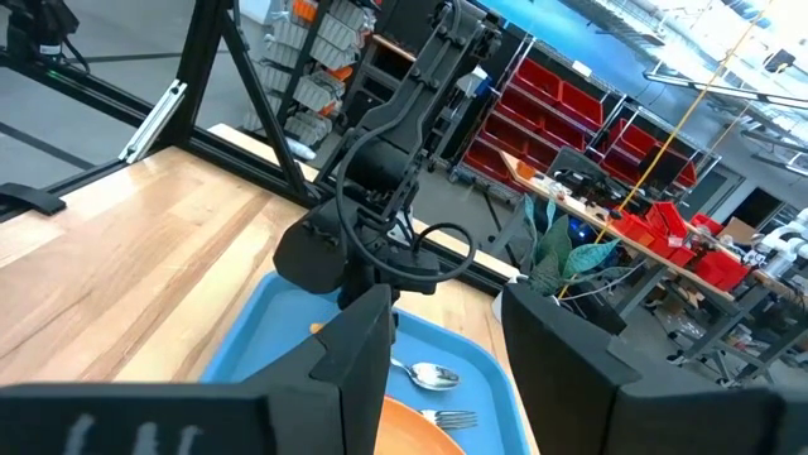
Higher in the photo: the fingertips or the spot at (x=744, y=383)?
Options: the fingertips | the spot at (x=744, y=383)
the fingertips
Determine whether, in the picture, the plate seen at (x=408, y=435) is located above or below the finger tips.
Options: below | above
below
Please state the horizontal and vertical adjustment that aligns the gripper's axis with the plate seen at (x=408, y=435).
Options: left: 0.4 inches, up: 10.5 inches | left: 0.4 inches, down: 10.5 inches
left: 0.4 inches, down: 10.5 inches
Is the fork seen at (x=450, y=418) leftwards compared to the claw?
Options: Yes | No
No
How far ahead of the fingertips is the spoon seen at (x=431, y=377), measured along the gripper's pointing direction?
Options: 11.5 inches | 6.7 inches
11.5 inches
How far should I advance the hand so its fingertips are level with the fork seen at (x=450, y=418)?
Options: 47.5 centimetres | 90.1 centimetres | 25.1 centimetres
25.1 centimetres
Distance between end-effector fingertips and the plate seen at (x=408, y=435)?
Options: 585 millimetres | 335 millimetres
335 millimetres
